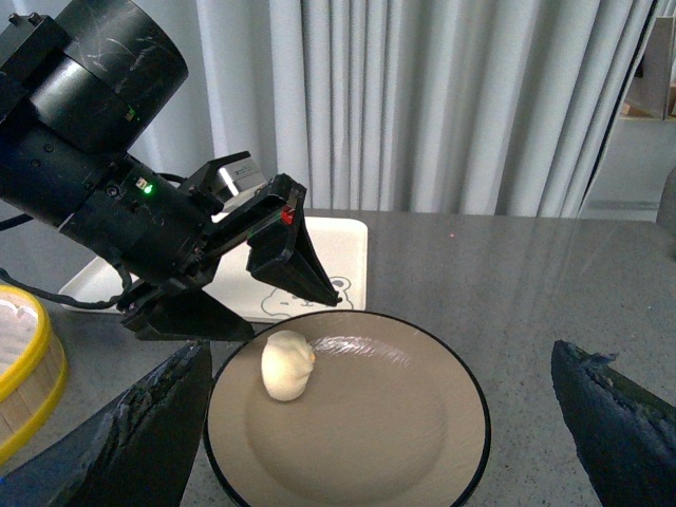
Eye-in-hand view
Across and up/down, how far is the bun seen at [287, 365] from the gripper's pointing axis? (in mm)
left by 51 and down by 183

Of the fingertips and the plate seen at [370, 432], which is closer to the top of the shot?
The fingertips.

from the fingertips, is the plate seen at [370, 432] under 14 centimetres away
Nope.

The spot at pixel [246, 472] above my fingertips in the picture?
Nope.

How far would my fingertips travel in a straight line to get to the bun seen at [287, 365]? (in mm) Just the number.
263

